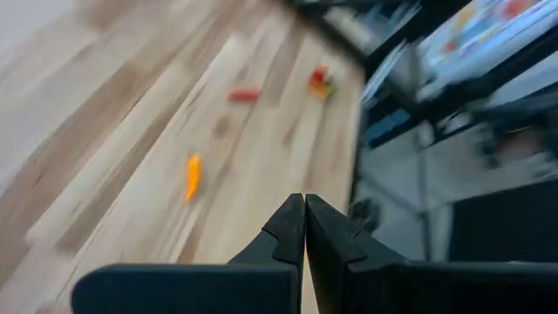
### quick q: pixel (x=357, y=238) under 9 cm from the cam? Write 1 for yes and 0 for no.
1

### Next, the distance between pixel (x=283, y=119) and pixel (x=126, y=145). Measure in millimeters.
approx. 257 mm

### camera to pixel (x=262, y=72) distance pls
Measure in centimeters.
approx. 51.7 cm

